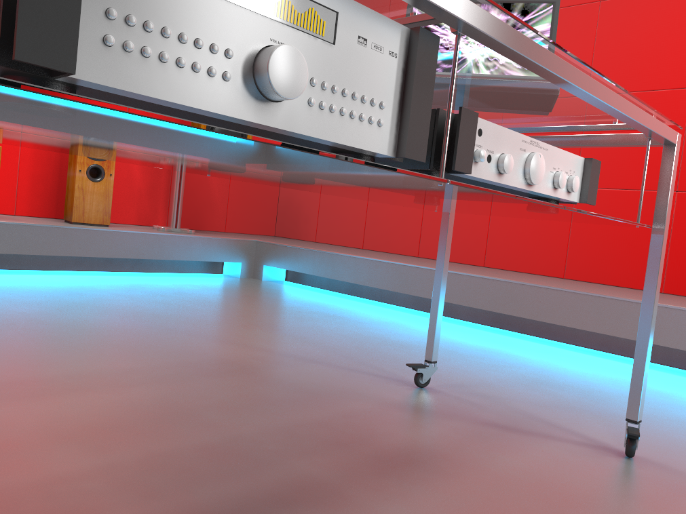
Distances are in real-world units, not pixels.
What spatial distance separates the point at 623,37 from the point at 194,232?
2.68 metres

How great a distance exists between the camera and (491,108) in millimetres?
1238

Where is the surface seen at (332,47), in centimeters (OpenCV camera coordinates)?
(-1, -20, 58)

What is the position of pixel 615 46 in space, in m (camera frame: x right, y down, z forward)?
(1.43, -1.10, 3.15)

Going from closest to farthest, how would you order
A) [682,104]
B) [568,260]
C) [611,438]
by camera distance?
[611,438] < [682,104] < [568,260]

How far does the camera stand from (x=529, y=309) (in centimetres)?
258

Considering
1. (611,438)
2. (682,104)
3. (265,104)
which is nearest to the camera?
(265,104)

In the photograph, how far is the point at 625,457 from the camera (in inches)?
49.1

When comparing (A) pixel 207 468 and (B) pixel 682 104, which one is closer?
(A) pixel 207 468

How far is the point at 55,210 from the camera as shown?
3.75 metres

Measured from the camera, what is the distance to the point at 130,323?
205 centimetres

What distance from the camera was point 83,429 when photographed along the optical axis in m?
1.08

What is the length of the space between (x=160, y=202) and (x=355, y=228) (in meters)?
1.40

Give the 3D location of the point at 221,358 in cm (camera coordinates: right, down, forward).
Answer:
(-34, 29, 171)

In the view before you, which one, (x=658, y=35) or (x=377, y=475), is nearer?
(x=377, y=475)

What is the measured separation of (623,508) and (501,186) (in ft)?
1.90

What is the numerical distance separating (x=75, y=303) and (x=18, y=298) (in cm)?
21

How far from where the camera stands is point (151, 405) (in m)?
1.25

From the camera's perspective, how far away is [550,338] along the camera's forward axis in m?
2.71

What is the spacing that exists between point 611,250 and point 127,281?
2.50 meters

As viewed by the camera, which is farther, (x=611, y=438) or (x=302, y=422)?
(x=611, y=438)

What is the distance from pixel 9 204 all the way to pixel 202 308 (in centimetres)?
181

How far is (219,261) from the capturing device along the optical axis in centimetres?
372
